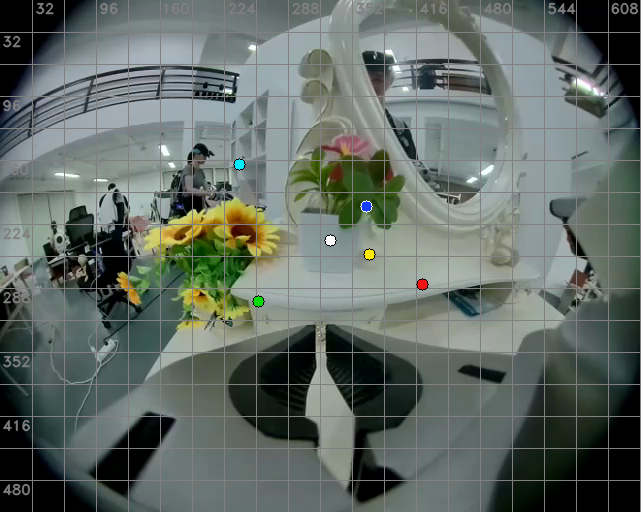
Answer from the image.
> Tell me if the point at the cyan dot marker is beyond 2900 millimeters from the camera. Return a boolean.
False
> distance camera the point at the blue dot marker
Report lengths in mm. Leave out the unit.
138
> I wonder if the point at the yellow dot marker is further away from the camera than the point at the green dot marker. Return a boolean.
True
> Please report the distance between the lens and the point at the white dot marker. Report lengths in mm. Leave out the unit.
152
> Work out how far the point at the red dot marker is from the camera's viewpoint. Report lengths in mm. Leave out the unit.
158
